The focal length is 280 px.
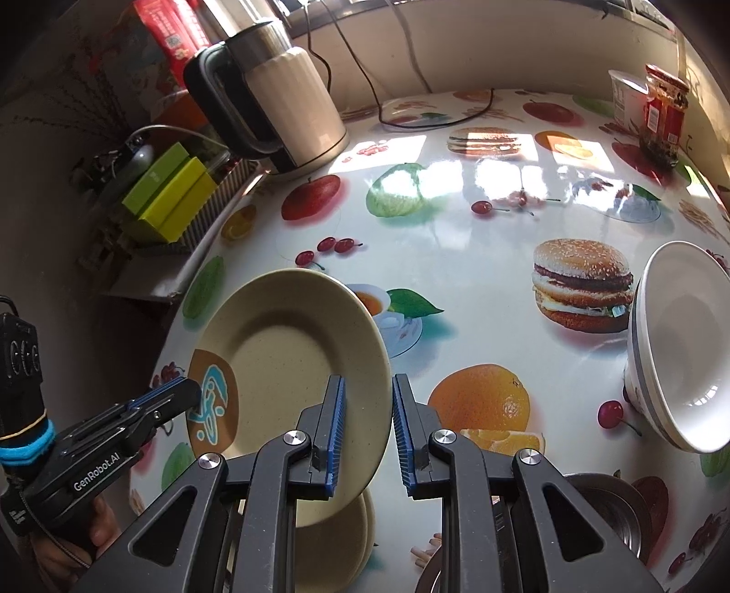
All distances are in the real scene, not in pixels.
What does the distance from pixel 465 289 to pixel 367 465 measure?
14.0 cm

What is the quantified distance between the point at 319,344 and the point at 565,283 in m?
0.175

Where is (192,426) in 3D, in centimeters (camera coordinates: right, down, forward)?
(-11.1, 7.6, 14.5)

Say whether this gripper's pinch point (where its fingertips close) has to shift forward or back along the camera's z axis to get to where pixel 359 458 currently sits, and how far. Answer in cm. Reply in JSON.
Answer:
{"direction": "back", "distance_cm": 2.1}

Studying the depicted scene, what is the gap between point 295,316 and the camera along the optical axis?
154 mm

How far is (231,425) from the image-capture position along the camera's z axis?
0.146 metres

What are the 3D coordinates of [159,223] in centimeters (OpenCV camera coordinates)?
(-34.1, -14.3, 35.9)

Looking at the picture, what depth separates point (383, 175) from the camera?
29.4cm

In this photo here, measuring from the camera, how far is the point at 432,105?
36.7 cm

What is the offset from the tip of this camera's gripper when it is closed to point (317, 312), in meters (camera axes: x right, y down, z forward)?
(-0.026, -0.035, 0.018)

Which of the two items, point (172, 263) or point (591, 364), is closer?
point (591, 364)

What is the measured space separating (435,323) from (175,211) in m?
0.455

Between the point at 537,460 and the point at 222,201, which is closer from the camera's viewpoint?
the point at 537,460

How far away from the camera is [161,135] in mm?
355

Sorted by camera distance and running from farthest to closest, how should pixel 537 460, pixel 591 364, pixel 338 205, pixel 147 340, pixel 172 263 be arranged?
pixel 147 340 > pixel 172 263 > pixel 338 205 > pixel 591 364 > pixel 537 460

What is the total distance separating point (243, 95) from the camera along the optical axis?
0.242 meters

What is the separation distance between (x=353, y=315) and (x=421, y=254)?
11.3 centimetres

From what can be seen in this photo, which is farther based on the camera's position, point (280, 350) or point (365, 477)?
point (280, 350)

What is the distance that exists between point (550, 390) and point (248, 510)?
168mm

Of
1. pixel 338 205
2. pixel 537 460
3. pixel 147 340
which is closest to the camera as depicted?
pixel 537 460

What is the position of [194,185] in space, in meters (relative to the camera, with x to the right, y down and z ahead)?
(-0.304, -0.220, 0.397)

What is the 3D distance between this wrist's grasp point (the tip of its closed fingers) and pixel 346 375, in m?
0.011

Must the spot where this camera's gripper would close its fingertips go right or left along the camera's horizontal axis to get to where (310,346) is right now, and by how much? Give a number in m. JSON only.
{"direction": "left", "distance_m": 0.030}

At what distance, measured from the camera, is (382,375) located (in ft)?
0.388

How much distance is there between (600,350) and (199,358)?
10.62 inches

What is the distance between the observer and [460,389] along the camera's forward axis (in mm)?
163

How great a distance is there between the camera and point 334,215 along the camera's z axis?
0.287 meters
